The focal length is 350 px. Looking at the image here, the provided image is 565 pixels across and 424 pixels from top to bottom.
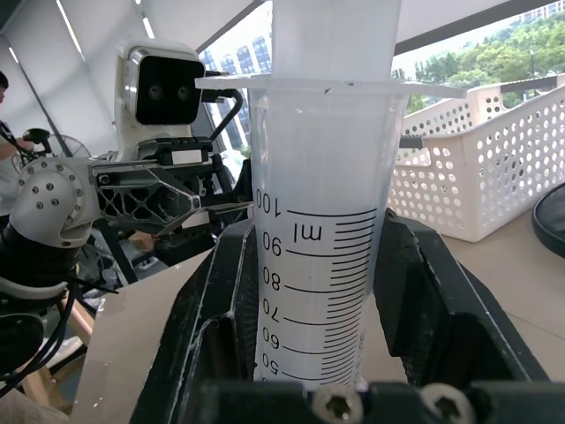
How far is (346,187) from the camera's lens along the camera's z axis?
0.07 meters

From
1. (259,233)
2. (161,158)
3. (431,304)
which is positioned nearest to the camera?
(431,304)

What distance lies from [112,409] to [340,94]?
36.1cm

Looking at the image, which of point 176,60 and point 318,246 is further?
point 176,60

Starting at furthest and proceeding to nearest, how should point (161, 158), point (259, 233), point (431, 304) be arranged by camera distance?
point (161, 158) → point (259, 233) → point (431, 304)

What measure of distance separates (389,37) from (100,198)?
0.587ft

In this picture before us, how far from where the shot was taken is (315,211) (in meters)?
0.07

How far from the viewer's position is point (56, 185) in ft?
0.78

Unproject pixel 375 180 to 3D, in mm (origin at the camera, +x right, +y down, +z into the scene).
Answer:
(21, -7, 75)

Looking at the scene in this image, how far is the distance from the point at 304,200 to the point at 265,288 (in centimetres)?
2.7

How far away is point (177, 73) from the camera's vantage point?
19.4 cm

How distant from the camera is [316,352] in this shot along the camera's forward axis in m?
0.09

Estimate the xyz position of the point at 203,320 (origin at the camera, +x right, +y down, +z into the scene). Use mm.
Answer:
(-13, 18, 59)

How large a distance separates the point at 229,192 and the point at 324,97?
0.15 meters

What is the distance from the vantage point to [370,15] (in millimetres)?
65

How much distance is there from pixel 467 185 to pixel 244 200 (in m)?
0.25

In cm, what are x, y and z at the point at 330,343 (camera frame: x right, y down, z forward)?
(1.4, 3.4, 9.1)

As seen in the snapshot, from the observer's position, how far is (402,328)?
71mm

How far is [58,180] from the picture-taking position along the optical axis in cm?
23.8

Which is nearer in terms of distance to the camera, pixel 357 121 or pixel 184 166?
pixel 357 121

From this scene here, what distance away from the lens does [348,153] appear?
0.07 m

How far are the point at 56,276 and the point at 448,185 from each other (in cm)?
37.7

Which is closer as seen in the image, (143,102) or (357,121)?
(357,121)
